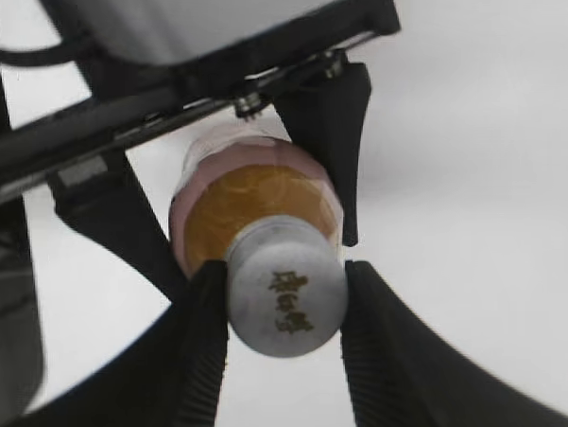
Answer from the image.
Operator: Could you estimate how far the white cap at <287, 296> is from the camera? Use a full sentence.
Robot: Measured from the camera, the white cap at <287, 296> is 4.1 in away.
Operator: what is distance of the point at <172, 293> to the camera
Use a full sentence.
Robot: The point at <172, 293> has a depth from the camera of 6.4 in.
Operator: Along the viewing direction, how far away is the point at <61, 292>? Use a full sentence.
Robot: The z-distance from the camera to the point at <61, 292> is 12.8 in.
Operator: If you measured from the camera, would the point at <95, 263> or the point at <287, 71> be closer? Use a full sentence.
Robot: In the depth comparison of the point at <95, 263> and the point at <287, 71>, the closer one is the point at <287, 71>.
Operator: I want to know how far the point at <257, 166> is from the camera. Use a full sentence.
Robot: Seen from the camera, the point at <257, 166> lies at a depth of 5.9 in.
